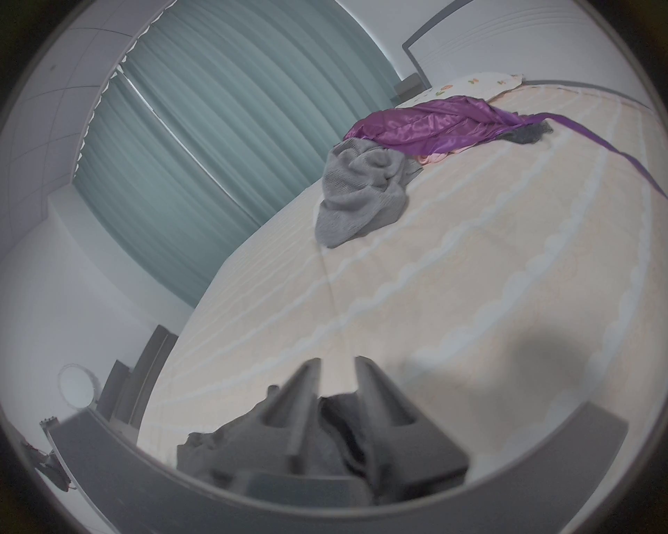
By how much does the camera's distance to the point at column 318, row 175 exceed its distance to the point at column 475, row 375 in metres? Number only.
1.28

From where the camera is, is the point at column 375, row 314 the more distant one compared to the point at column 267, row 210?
nope

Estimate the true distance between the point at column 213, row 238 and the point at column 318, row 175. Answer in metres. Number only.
1.18

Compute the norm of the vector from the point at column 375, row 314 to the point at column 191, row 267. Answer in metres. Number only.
2.28

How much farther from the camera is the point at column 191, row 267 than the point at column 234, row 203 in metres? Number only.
0.32

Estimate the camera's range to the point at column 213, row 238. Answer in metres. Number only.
1.56

